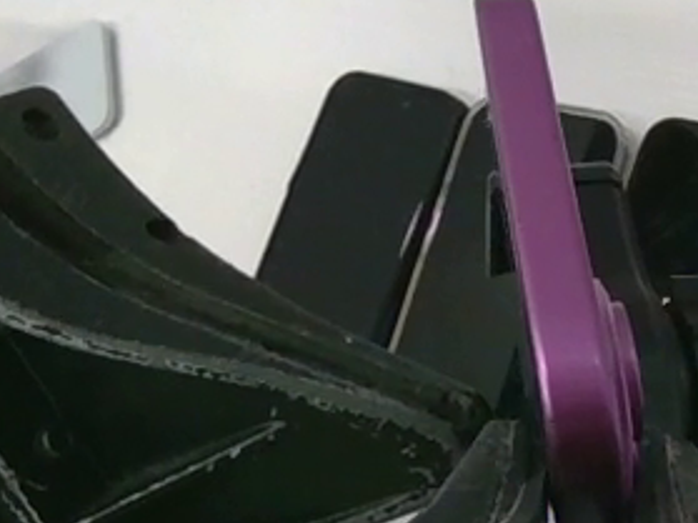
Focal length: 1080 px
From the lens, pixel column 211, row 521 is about 0.21 m away.
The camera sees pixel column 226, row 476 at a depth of 0.21 m.
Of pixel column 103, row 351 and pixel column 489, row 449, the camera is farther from pixel column 103, row 351.
